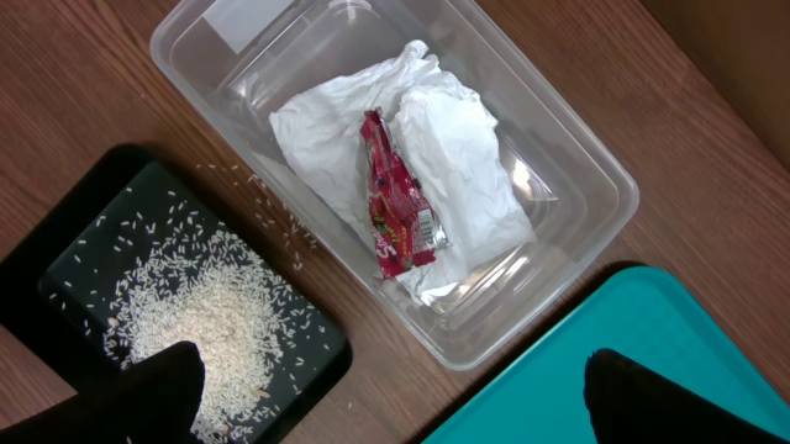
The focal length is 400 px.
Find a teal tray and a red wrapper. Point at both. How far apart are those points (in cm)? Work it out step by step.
Teal tray: at (640, 318), depth: about 38.3 cm
Red wrapper: at (407, 230), depth: about 32.3 cm
Gap in the image plane: about 24.1 cm
Depth gap = 38.3 - 32.3 = 6.0 cm
Straight-line distance = sqrt(gap in the image plane^2 + depth gap^2) = sqrt(24.1^2 + 6.0^2) = 24.8 cm
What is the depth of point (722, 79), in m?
0.38
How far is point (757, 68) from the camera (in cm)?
35.0
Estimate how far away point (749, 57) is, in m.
0.35
